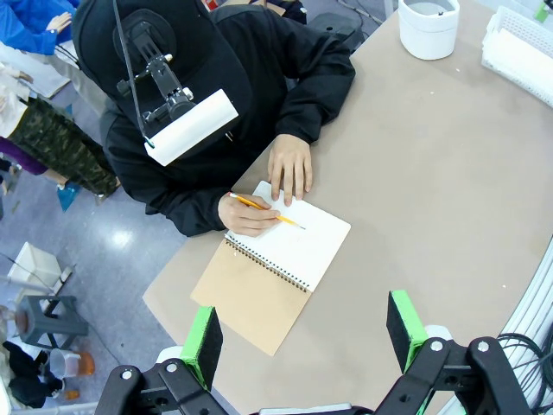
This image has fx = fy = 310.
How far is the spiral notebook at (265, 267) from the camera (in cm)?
59.7
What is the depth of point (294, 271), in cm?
56.5
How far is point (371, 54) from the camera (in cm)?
67.1
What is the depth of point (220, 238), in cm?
63.5
